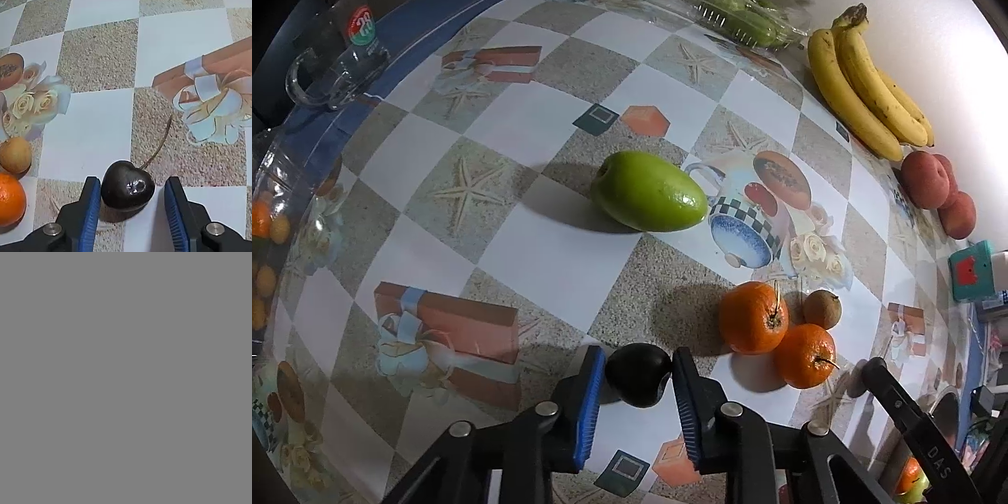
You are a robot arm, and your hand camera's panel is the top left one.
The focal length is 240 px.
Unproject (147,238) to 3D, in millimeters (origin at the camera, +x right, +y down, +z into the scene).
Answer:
(12, 62, 125)

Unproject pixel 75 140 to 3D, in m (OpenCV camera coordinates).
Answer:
(-0.033, 0.010, 0.159)

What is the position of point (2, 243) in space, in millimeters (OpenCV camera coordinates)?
(-95, 90, 153)

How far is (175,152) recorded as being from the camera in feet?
0.442

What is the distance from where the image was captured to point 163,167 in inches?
5.30

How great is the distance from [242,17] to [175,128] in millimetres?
95

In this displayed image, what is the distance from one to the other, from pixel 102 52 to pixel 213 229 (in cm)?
14.2

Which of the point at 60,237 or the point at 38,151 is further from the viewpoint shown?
the point at 38,151

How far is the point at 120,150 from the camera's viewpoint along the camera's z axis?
0.146m

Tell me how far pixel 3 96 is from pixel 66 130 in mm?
83

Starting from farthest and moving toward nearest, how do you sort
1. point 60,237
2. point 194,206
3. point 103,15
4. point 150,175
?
1. point 103,15
2. point 150,175
3. point 194,206
4. point 60,237

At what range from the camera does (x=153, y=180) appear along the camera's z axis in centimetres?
13.4

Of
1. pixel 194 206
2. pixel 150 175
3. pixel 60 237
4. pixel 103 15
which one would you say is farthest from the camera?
pixel 103 15

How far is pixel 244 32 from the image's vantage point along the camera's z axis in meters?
0.142

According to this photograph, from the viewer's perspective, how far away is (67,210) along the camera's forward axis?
93 mm

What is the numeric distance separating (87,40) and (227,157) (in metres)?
0.134

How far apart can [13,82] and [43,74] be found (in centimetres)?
3.5

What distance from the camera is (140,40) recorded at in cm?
16.6

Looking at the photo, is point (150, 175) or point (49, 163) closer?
point (150, 175)

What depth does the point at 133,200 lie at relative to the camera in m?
0.118

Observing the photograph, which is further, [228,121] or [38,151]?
[38,151]

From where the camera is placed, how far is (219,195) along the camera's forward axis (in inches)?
4.70
